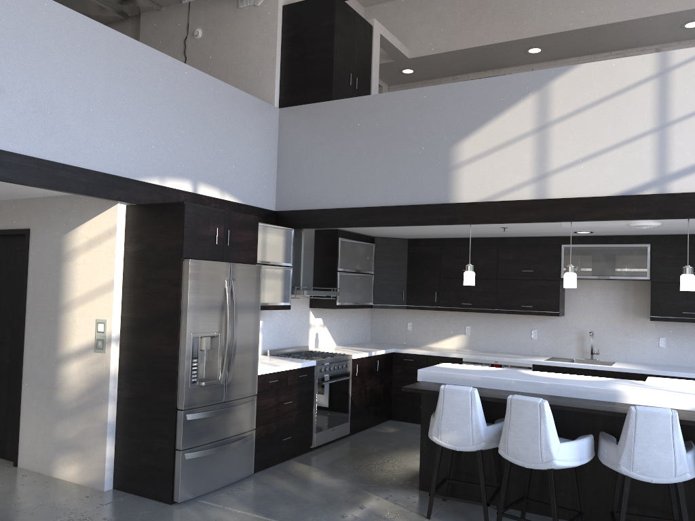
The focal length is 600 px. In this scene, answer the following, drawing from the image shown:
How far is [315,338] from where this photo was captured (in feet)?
23.4

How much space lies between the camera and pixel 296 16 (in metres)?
6.41

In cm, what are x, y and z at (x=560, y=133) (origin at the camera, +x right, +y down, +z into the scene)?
(176, -113, 497)

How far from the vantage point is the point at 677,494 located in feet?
12.9

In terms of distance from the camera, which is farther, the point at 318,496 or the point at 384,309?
the point at 384,309

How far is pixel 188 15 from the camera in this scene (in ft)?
23.3

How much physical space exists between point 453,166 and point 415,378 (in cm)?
292

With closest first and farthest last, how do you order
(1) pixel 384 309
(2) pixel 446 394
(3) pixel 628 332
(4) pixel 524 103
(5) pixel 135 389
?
(2) pixel 446 394 → (5) pixel 135 389 → (4) pixel 524 103 → (3) pixel 628 332 → (1) pixel 384 309

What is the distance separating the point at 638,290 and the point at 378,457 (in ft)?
11.4

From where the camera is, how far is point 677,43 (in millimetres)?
7014

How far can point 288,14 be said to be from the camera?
647 cm

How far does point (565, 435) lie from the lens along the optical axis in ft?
14.1

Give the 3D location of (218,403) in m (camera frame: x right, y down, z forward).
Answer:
(-0.99, 1.02, 4.61)

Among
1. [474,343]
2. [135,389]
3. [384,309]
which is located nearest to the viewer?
[135,389]

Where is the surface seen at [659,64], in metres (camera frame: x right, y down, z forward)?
(2.40, -1.59, 4.64)

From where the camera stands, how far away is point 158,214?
451 cm

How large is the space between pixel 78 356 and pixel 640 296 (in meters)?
5.76

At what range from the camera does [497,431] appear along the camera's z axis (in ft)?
13.8

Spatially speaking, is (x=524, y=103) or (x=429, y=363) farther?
(x=429, y=363)

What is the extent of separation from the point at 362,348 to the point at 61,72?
448 cm

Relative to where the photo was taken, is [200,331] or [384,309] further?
[384,309]

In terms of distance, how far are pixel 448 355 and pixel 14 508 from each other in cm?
459

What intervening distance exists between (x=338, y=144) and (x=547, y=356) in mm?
3504
